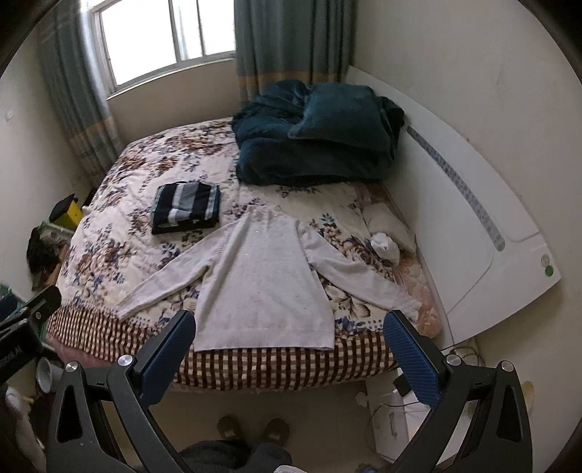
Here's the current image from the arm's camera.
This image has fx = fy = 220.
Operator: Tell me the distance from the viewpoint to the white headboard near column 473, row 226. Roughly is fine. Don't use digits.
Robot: Fifty-five centimetres.
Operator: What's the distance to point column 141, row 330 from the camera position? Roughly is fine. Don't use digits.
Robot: Sixty-four centimetres.
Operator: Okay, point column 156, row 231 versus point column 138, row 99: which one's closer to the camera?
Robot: Point column 156, row 231.
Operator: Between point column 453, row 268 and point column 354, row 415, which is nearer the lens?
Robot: Point column 453, row 268.
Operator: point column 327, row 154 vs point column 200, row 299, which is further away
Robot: Point column 327, row 154.
